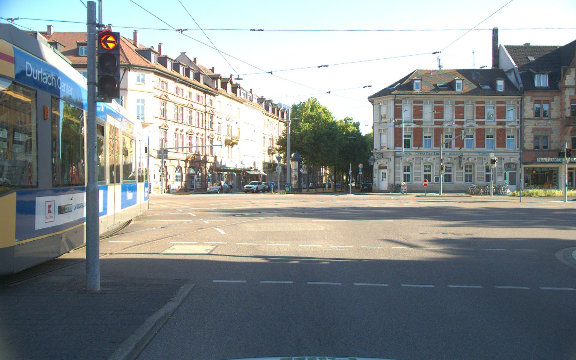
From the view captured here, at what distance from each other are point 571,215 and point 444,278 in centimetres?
1531

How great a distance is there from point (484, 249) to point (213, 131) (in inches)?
2659

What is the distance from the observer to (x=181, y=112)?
66502mm

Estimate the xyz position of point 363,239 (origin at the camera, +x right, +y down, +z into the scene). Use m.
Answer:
(1.73, 1.46, 11.89)

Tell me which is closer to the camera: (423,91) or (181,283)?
(181,283)

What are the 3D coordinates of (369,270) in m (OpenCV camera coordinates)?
(1.27, 1.47, 8.05)

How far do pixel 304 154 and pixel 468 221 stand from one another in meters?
53.8

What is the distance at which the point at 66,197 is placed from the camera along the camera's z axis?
24.4 feet

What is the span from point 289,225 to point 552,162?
51463mm

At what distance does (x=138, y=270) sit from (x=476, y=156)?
56.3 metres

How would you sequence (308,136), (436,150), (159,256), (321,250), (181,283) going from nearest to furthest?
(181,283) < (159,256) < (321,250) < (436,150) < (308,136)

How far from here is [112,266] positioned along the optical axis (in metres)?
7.70

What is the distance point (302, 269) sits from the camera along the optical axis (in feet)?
25.9

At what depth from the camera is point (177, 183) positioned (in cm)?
6558

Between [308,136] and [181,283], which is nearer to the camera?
[181,283]

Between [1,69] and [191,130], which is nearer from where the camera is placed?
[1,69]

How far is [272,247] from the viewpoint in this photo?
33.4 ft

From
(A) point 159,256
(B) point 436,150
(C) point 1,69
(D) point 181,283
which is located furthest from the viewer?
(B) point 436,150

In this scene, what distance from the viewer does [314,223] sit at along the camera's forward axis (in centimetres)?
1583

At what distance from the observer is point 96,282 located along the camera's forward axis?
20.0 ft

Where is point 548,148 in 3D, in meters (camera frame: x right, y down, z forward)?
(30.86, -3.28, 58.40)

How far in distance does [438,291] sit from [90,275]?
500 centimetres

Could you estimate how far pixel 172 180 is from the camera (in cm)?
6359
